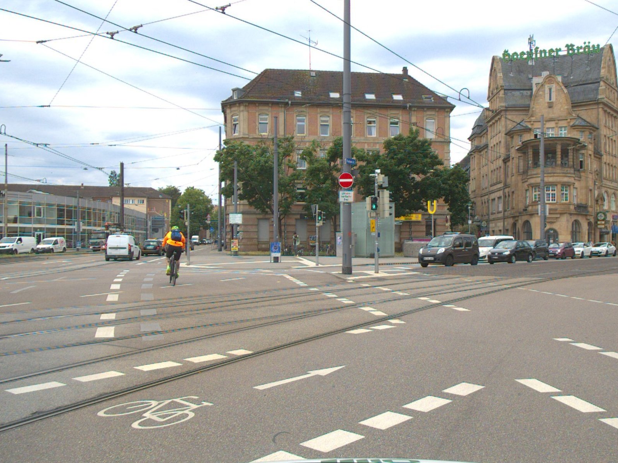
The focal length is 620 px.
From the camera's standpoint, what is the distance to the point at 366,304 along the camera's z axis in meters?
13.6

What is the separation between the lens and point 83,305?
1398 centimetres

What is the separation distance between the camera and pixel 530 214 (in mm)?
70752

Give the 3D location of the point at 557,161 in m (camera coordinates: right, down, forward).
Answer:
(27.52, -7.46, 68.01)

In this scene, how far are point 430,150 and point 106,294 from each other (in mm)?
47421

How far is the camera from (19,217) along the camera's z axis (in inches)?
3165

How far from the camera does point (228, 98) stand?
68266 mm

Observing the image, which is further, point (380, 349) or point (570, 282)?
point (570, 282)

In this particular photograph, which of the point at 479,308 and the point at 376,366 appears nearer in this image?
the point at 376,366

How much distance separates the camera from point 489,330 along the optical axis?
985 centimetres

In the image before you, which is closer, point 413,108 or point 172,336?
point 172,336

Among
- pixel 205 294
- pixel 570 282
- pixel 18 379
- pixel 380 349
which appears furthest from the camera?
pixel 570 282

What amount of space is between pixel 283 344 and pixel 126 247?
3711cm

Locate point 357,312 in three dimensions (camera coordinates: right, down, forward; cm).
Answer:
(92, 148, 1187)

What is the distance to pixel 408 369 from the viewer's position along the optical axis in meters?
7.02

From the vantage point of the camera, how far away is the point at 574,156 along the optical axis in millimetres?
71718

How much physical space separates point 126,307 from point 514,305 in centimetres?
841

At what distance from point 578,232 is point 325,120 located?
3265 centimetres

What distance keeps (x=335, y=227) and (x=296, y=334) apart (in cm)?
5194

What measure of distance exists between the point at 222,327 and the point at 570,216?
6639cm

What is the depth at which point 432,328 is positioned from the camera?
32.7ft

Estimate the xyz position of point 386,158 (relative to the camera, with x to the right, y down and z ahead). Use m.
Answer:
(7.38, -6.59, 58.97)

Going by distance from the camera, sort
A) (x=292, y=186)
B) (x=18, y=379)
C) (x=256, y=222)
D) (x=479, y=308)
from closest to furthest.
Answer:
(x=18, y=379) → (x=479, y=308) → (x=292, y=186) → (x=256, y=222)
